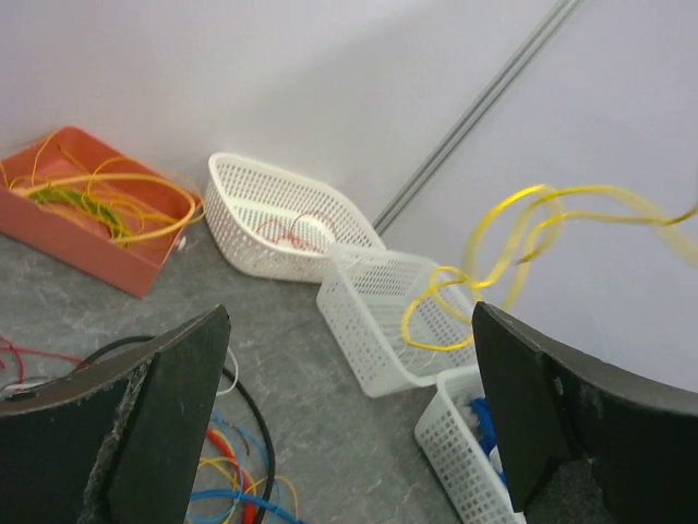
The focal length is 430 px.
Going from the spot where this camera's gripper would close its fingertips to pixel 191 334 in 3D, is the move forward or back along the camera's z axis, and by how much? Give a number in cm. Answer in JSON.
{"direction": "back", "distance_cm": 3.4}

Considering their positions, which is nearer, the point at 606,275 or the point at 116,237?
the point at 116,237

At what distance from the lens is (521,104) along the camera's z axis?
2.929 feet

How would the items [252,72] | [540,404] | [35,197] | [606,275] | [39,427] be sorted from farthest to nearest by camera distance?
1. [606,275]
2. [252,72]
3. [35,197]
4. [540,404]
5. [39,427]

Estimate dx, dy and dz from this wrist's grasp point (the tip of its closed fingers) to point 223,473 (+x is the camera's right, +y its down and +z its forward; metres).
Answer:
(-0.130, 0.190, 0.273)

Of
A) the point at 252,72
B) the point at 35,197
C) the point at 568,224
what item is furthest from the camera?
the point at 568,224

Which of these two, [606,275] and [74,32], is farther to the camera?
[606,275]

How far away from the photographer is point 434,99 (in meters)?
0.885

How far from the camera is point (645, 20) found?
2.492ft

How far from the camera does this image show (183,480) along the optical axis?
0.358ft

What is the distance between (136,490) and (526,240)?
0.873 meters

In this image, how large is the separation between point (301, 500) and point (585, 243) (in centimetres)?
65.7

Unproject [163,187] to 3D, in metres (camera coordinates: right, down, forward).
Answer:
(-0.280, -0.111, 0.618)

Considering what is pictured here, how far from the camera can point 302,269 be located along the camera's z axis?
0.699 metres

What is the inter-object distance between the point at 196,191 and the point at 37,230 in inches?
12.71

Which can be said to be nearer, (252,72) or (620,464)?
(620,464)

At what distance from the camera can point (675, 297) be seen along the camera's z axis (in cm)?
69.4

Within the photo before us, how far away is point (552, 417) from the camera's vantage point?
0.295ft

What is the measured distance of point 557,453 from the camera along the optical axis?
0.289ft

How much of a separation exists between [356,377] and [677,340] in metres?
0.526

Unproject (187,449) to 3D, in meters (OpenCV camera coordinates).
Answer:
(-0.044, 0.049, 0.111)

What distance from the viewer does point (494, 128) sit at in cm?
92.6

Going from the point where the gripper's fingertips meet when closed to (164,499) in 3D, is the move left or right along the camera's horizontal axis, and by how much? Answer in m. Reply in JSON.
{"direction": "left", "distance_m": 0.043}

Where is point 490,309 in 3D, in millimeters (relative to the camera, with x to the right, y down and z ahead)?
(43, 14, 135)

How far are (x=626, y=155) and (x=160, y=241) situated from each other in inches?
31.10

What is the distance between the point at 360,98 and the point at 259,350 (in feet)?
1.619

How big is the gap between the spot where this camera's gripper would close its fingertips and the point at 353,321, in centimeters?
48.9
